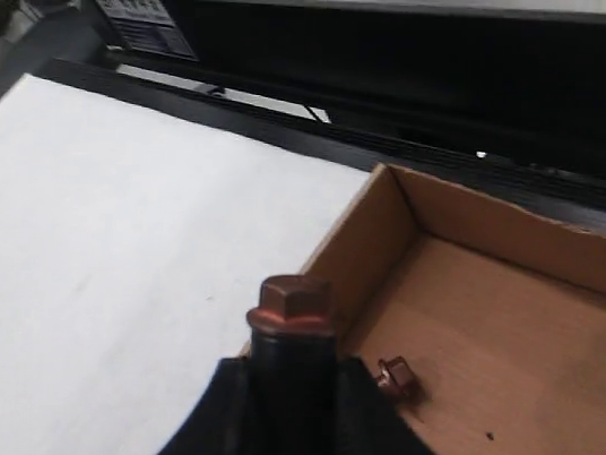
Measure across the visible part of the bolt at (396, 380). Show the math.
True span ~ 1.7 cm
Edges: (391, 358), (401, 400)
Apparent span = sqrt((401 - 391)**2 + (400 - 358)**2) = 43 px
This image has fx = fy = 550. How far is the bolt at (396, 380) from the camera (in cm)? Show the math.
Depth = focal length * true span / apparent span = 550 * 1.7 / 43 = 21.7 cm
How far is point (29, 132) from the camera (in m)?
0.52
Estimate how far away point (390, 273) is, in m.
0.26
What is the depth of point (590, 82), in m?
0.23
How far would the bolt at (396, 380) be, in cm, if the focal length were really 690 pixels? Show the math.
Depth = focal length * true span / apparent span = 690 * 1.7 / 43 = 27.3 cm
